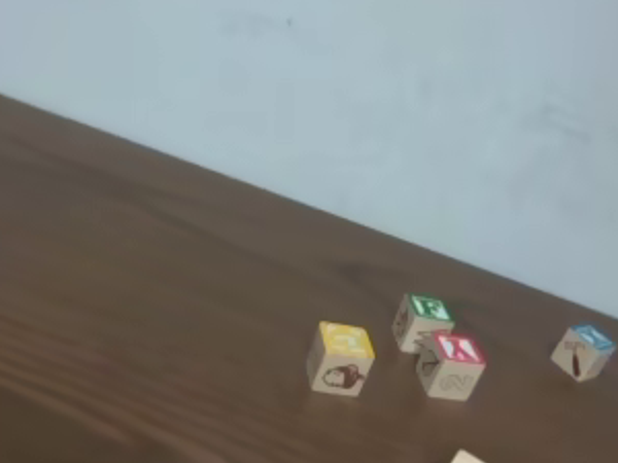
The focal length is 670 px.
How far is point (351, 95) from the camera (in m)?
0.562
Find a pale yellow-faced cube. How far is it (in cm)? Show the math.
Pixel: (338, 365)
Endpoints: (334, 394), (346, 327)
Apparent size = √((346 - 334)² + (394 - 327)²) = 68 px
Actual size ≈ 4.0 cm
Depth = focal length × actual size / apparent size = 670 × 4.0 / 68 = 39.4 cm
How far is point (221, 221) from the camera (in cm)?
53.6
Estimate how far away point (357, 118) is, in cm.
57.1
